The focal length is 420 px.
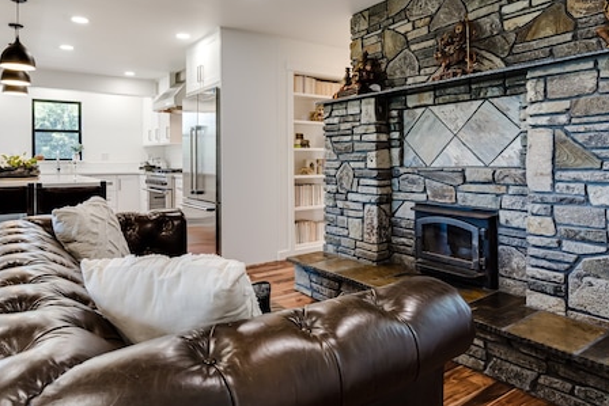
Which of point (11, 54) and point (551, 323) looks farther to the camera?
point (11, 54)

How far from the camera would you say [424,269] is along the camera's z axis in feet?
10.9

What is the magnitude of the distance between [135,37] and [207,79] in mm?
928

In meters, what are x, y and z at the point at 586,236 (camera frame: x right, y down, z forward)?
(1.47, 0.17, 2.33)

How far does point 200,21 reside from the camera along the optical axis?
401 centimetres

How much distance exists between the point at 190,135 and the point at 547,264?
12.2 ft

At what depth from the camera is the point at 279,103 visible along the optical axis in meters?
4.67

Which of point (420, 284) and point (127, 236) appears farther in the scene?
point (127, 236)

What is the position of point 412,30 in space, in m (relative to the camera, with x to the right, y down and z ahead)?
(0.87, -1.40, 3.40)

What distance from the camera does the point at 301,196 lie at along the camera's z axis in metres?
5.03

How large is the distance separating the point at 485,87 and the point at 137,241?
2583 millimetres

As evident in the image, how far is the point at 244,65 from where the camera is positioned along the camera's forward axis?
4.38 meters

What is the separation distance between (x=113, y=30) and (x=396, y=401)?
4466 millimetres

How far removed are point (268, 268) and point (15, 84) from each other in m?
3.23

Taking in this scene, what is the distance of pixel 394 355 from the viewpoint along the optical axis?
105 cm

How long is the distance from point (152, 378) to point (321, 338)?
37cm

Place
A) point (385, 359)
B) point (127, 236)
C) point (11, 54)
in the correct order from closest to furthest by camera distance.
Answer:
point (385, 359), point (127, 236), point (11, 54)

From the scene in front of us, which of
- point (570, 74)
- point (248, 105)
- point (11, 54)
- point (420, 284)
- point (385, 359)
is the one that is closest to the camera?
point (385, 359)

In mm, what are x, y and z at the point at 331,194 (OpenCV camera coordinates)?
(238, -84, 3973)

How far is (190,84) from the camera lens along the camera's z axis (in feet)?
16.1

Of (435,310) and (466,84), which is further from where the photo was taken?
(466,84)

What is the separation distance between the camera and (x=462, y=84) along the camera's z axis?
119 inches

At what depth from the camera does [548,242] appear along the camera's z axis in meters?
2.49
